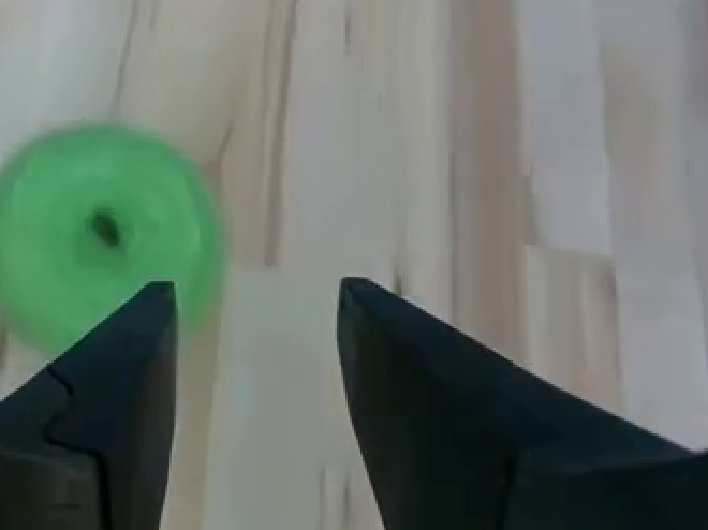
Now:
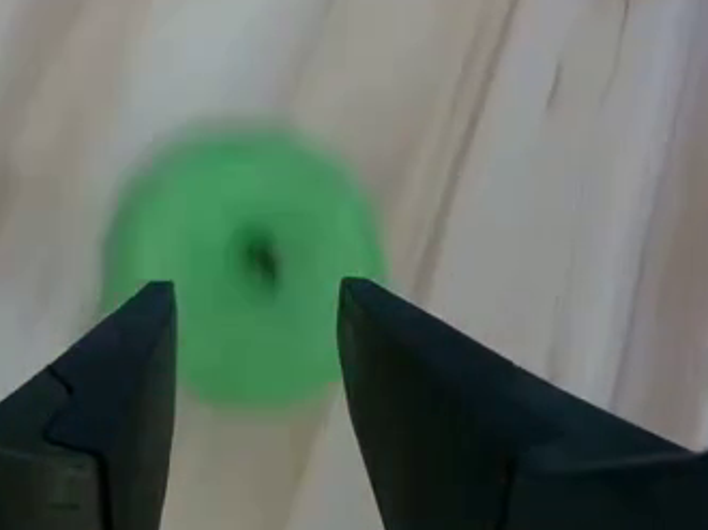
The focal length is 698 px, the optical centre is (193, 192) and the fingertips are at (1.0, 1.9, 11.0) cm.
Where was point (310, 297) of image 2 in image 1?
[158, 266]
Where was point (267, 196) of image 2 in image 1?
[115, 184]
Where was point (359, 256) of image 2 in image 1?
[203, 226]
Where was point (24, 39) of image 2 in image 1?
out of view
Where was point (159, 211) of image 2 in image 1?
[21, 214]
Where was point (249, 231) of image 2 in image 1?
[100, 216]
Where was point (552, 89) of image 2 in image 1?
[346, 38]
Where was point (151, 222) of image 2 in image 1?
[13, 224]
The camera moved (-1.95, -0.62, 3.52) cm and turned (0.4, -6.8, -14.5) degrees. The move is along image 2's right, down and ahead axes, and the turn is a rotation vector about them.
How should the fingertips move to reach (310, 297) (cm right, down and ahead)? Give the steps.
Match in image 1: (158, 266)
Lens distortion: small
Without the rotation = (158, 266) rotated by (-0.4, 6.8, 14.5) degrees = (222, 270)
Disparity in x = 222 - 310 = -88 px
Pixels from centre = 222 - 193 = 29 px
Depth = (focal length * move right - pixels from centre * move ahead) / disparity = (698 * (-1.95) - 29 * 3.52) / (-88) = (-1361.1 - 102.08) / (-88) = -1463.18 / (-88) = 16.6 cm
Right of the camera = (x - centre x) * depth / focal length = (310 - 193) * 16.6 / 698 = 2.8 cm
Down from the camera = (y - centre y) * depth / focal length = (297 - 192) * 16.6 / 698 = 2.5 cm
Offset = (right, down, depth) - fingertips = (2.8, 2.5, 16.6) - (1.0, 1.9, 11.0) = (1.8, 0.6, 5.6) cm
Between the fingers? no
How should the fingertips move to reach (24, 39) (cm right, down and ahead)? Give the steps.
Match in image 1: out of view, so can't triangulate
Depth by eye ~ 25.0 cm
Right of the camera = (x - centre x) * depth / focal length = (24 - 193) * 25.0 / 698 = -6.1 cm
Down from the camera = (y - centre y) * depth / focal length = (39 - 192) * 25.0 / 698 = -5.5 cm
Offset = (right, down, depth) - fingertips = (-6.1, -5.5, 25.0) - (1.0, 1.9, 11.0) = (-7.1, -7.4, 14.0) cm
Between the fingers? no
